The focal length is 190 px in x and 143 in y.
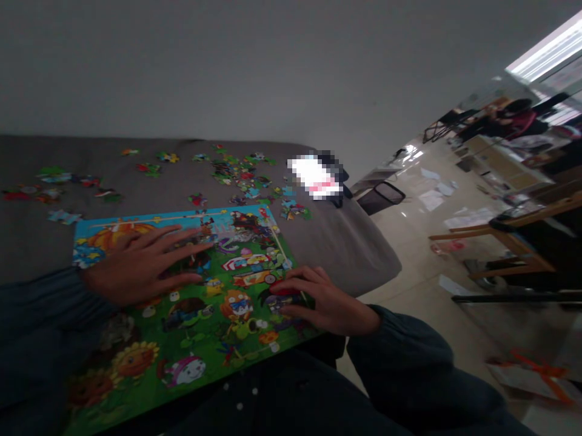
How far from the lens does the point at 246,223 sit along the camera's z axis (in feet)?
1.17

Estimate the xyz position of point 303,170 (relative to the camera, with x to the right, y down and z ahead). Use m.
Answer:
(0.032, -0.162, 0.505)

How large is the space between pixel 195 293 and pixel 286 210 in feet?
0.83

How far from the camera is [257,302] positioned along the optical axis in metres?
0.28

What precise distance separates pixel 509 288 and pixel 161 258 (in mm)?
2545

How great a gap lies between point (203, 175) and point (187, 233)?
7.26 inches

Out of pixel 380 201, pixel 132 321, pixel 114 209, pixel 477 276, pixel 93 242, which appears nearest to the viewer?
pixel 132 321

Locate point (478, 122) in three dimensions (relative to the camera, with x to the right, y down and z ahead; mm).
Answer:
(3500, -2412, 4043)

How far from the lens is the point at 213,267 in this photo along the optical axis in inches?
11.28

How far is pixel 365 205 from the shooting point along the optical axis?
146.3cm

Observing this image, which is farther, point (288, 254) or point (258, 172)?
point (258, 172)

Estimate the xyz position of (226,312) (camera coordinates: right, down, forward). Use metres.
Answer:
(-0.087, 0.172, 0.256)

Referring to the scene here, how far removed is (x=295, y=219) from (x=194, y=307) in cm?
26.1

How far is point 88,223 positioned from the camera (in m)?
0.26

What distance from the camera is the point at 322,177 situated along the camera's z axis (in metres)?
0.52

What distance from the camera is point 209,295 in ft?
0.86

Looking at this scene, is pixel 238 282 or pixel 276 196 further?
pixel 276 196

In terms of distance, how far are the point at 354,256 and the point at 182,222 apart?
333 mm

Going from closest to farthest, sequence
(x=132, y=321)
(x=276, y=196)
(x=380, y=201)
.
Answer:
(x=132, y=321), (x=276, y=196), (x=380, y=201)

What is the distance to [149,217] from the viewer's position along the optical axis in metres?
0.29

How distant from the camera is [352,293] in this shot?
350 millimetres

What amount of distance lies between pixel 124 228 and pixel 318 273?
12.21 inches
